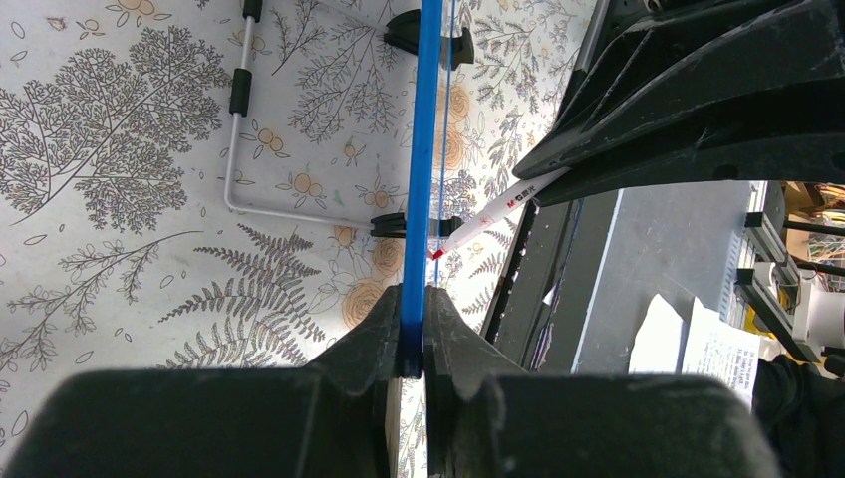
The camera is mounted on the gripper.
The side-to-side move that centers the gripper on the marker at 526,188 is 50mm to the right.
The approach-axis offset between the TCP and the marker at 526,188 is 66mm.
